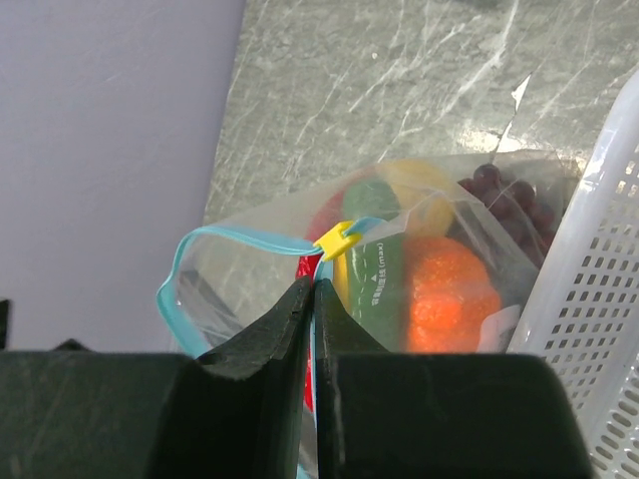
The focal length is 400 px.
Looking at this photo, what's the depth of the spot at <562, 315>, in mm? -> 218 millimetres
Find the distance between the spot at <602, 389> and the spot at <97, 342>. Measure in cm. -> 79.9 centimetres
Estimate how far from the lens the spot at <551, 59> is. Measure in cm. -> 30.2 centimetres
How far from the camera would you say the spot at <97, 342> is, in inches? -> 29.9 inches
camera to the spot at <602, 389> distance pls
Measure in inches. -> 10.5 inches
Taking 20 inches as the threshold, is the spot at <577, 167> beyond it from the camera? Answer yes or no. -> No
